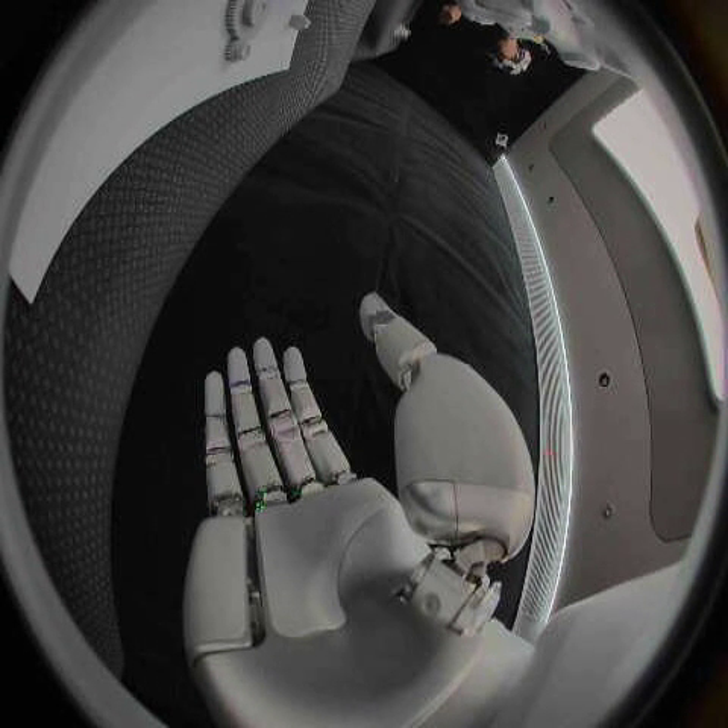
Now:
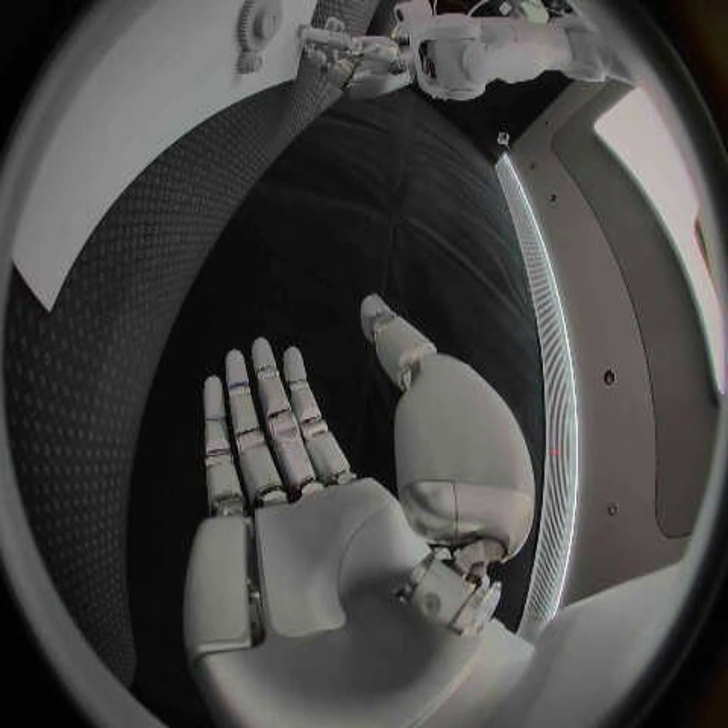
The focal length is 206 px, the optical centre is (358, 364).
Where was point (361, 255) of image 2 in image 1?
[356, 253]
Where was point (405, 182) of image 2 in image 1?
[402, 181]
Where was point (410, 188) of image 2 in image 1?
[407, 187]
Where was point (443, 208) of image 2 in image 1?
[440, 208]
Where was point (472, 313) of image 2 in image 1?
[468, 314]
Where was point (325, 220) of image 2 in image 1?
[320, 217]
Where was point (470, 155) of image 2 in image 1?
[469, 156]
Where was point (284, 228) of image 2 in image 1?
[278, 224]
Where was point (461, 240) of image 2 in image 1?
[458, 240]
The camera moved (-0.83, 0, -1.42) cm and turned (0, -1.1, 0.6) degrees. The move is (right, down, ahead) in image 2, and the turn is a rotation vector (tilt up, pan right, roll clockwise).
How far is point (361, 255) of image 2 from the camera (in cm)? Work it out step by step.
Match in image 1: (356, 253)
Lens distortion: too large to triangulate
Estimated depth: about 76.0 cm
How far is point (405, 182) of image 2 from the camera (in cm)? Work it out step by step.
Match in image 1: (402, 181)
Lens distortion: too large to triangulate
Estimated depth: about 94.8 cm
